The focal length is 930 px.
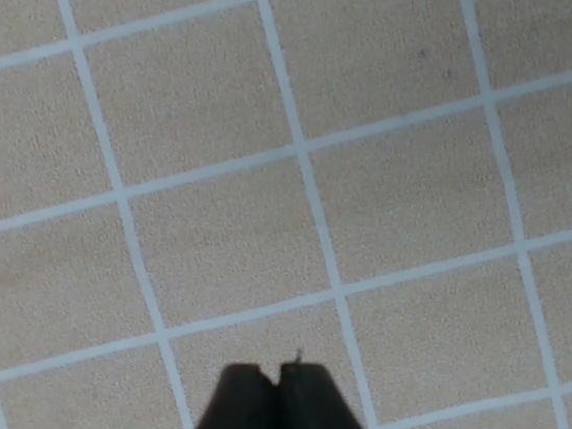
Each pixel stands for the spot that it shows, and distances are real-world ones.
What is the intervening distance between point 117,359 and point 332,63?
0.094 metres

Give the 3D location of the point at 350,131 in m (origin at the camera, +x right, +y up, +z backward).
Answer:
(0.016, 0.021, -0.232)

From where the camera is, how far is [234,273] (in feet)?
0.783

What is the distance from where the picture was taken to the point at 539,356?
0.244 meters

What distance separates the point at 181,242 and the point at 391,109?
0.063 m

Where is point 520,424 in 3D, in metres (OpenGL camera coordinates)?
(0.061, -0.055, -0.247)

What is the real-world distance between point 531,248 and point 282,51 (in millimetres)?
80

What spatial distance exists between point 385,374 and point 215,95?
0.084 metres

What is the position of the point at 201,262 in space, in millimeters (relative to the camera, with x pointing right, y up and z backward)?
(-22, -12, -238)

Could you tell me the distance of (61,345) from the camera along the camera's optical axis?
242 millimetres

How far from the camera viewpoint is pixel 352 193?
0.772 feet

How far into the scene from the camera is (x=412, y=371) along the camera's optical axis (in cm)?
24.4

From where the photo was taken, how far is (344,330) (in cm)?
24.2

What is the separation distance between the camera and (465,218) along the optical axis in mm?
237

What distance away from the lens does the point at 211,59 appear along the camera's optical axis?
0.751 feet

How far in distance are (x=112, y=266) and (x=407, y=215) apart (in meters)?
0.076

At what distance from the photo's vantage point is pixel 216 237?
9.32 inches
